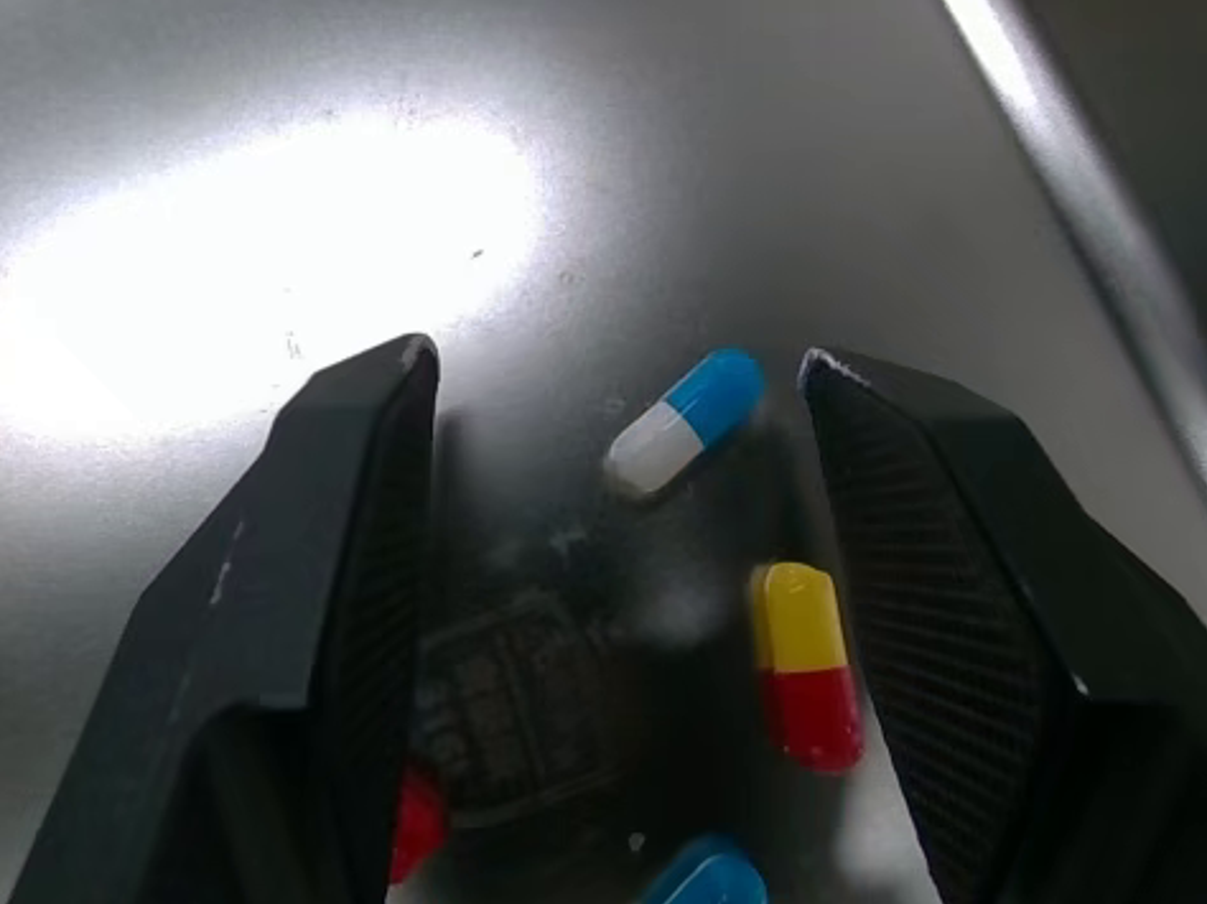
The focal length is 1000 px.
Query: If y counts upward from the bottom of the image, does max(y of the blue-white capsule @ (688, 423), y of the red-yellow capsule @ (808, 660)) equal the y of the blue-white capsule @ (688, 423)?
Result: yes
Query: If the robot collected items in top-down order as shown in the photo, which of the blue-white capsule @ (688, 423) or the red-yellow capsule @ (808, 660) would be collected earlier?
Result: the blue-white capsule
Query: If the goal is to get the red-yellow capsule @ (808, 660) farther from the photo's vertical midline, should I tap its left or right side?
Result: left
